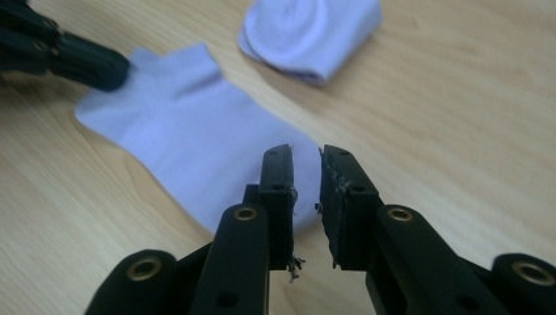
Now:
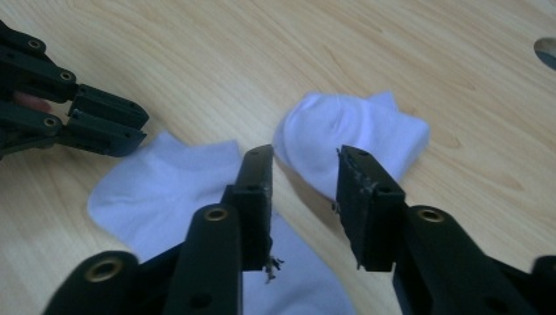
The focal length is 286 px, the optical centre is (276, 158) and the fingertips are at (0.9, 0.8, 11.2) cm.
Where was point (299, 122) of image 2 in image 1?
[258, 16]
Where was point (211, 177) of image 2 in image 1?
[187, 78]
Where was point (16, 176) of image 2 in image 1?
[13, 105]
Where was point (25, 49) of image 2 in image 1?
out of view
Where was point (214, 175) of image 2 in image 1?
[190, 75]
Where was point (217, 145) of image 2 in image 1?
[186, 50]
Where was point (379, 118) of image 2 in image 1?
[332, 3]
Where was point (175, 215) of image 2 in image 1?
[157, 116]
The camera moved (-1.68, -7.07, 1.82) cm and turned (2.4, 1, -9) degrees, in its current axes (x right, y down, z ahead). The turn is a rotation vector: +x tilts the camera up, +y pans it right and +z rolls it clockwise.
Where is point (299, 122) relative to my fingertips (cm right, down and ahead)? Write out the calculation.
Match in image 1: (258, 16)
Lens distortion: small
With the camera's turn undone = (258, 16) rotated by (-2.4, -1, 9) degrees = (274, 29)
Disparity in y = 29 - 122 = -93 px
Pixels from centre = 29 - 158 = -129 px
Depth = (focal length * move down - pixels from centre * move ahead) / disparity = (286 * (-7.07) - (-129) * 1.82) / (-93) = (-2022.02 - (-234.78)) / (-93) = -1787.24 / (-93) = 19.2 cm
Right of the camera = (x - centre x) * depth / focal length = (299 - 276) * 19.2 / 286 = 1.5 cm
Down from the camera = (y - centre y) * depth / focal length = (122 - 158) * 19.2 / 286 = -2.4 cm
From the fingertips = (right, down, depth) - fingertips = (1.5, -2.4, 19.2) - (0.9, 0.8, 11.2) = (0.6, -3.2, 8.0) cm
Would closing now pinch that exact spot? no
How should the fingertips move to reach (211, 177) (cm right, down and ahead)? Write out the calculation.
Match in image 1: (187, 78)
Lens distortion: small
With the camera's turn undone = (187, 78) rotated by (-2.4, -1, 9) degrees = (195, 77)
Disparity in y = 77 - 177 = -100 px
Pixels from centre = 77 - 158 = -81 px
Depth = (focal length * move down - pixels from centre * move ahead) / disparity = (286 * (-7.07) - (-81) * 1.82) / (-100) = (-2022.02 - (-147.42)) / (-100) = -1874.6 / (-100) = 18.7 cm
Right of the camera = (x - centre x) * depth / focal length = (211 - 276) * 18.7 / 286 = -4.2 cm
Down from the camera = (y - centre y) * depth / focal length = (177 - 158) * 18.7 / 286 = 1.2 cm
From the fingertips = (right, down, depth) - fingertips = (-4.2, 1.2, 18.7) - (0.9, 0.8, 11.2) = (-5.1, 0.4, 7.5) cm
Would closing now pinch that exact spot? no
